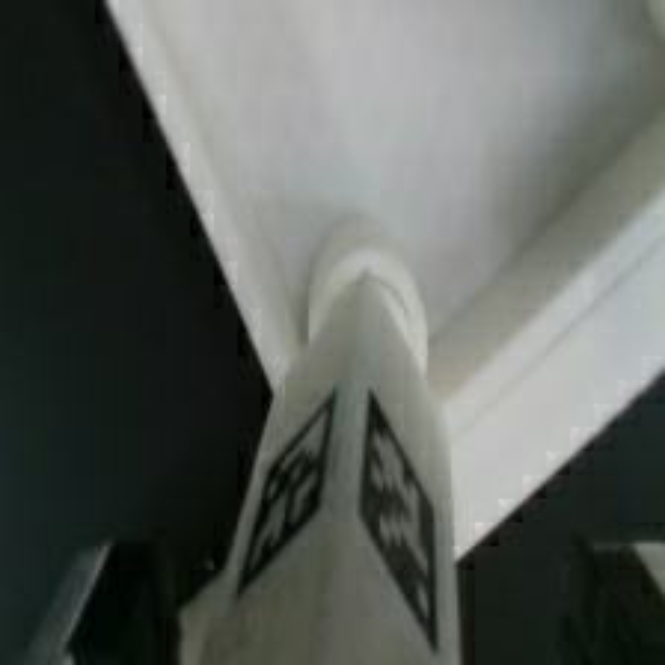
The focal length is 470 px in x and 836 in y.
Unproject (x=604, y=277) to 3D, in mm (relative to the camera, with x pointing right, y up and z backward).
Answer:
(72, 8, -127)

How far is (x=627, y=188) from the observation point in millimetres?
133

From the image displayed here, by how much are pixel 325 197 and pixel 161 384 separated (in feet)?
0.211

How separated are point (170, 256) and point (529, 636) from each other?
0.154 meters

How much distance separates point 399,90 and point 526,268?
5.0cm

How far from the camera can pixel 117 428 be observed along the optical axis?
0.158 meters

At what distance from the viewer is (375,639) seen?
2.50 inches

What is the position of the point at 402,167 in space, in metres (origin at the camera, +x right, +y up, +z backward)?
(0.020, 0.028, -0.144)

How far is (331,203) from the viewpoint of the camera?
0.476ft

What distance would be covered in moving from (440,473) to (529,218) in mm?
73

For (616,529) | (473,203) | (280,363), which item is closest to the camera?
(280,363)

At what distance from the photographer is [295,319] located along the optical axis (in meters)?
0.150

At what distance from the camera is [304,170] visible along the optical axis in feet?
0.469

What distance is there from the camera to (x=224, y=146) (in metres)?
0.138

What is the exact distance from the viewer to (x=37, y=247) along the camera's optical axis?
0.145 metres

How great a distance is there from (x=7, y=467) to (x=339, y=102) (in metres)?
0.131

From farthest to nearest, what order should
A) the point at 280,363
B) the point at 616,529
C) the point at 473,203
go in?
the point at 616,529
the point at 473,203
the point at 280,363

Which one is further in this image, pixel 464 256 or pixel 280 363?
pixel 464 256

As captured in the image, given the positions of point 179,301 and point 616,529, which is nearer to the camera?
point 179,301

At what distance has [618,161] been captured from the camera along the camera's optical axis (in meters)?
0.143

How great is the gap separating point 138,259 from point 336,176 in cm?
6.4

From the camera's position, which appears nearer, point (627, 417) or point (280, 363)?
point (280, 363)

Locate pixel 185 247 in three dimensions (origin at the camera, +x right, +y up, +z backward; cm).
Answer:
(-4.7, 1.4, -14.7)
